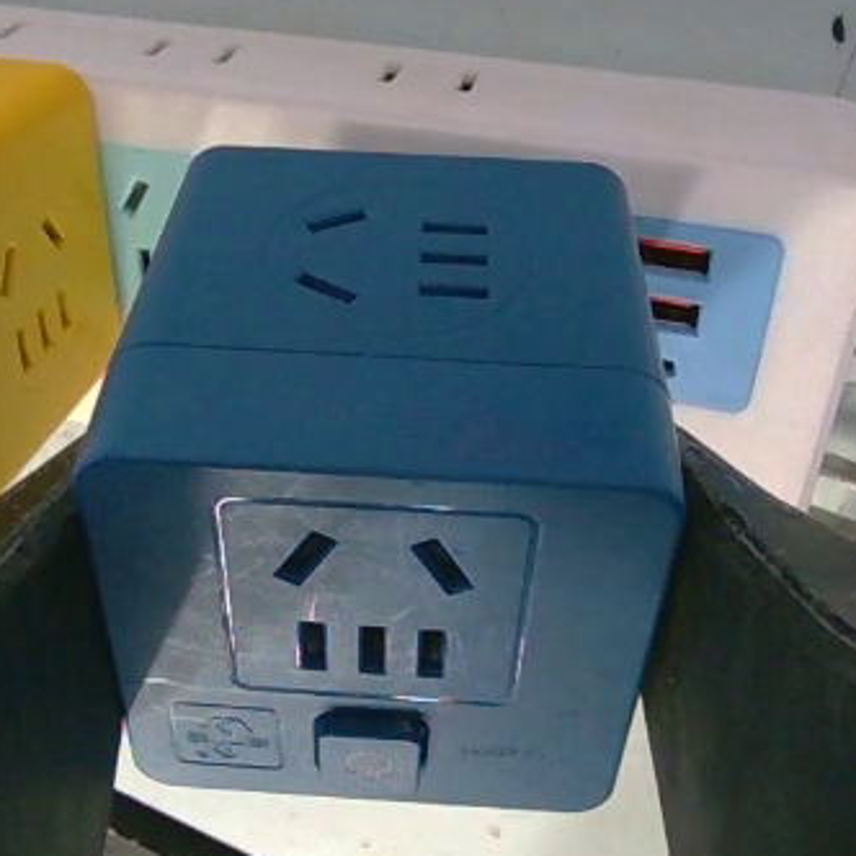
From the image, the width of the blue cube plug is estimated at 5.4 centimetres.
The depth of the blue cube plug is 9.9 centimetres.
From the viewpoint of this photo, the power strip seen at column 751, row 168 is 16.1 centimetres away.
